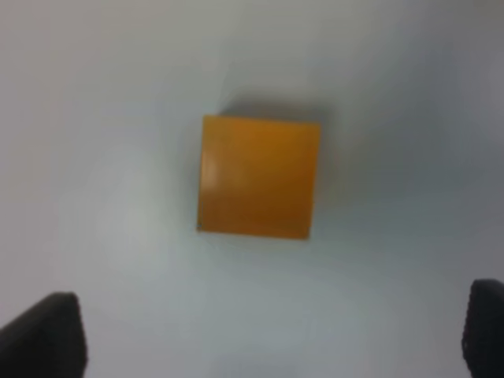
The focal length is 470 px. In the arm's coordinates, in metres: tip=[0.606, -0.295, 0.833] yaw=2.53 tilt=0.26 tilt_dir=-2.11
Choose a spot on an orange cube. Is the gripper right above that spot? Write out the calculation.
Orange cube: pixel (258, 176)
Spot straight below the gripper: (264, 248)
Error right in the picture ≈ -0.003 m
Error up in the picture ≈ 0.031 m
Picture right, in the arm's axes = (cos(yaw), sin(yaw)) = (cos(2.53), sin(2.53)) = (-0.819, 0.574)
Picture up, in the arm's axes = (-sin(yaw), cos(yaw)) = (-0.574, -0.819)
Move = error right × picture right + error up × picture up = -0.003 × (-0.819, 0.574) + 0.031 × (-0.574, -0.819) = (-0.015, -0.027) m
Target = tip + move = (0.606, -0.295) + (-0.015, -0.027) = (0.591, -0.322) m
Length of the move = √((-0.015)² + (-0.027)²) = 0.031 m
Lined up (within 0.02 m)? 0.031 ≥ 0.02, so no
